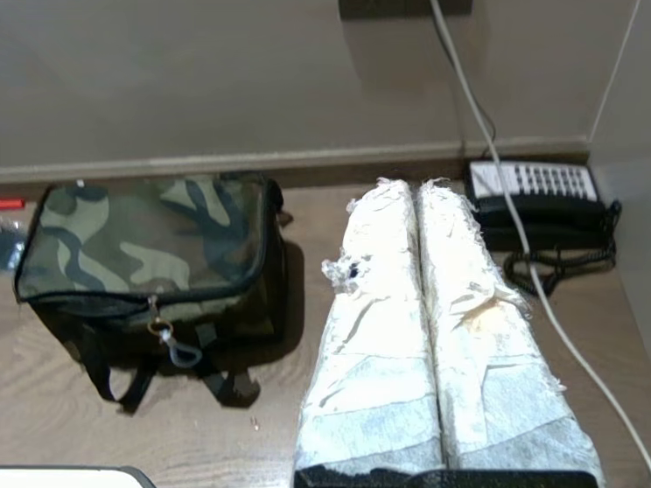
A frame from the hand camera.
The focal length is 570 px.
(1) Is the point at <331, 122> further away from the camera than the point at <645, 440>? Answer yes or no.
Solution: yes
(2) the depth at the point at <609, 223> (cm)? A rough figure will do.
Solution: around 84 cm
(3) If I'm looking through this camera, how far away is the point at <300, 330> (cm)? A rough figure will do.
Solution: around 85 cm
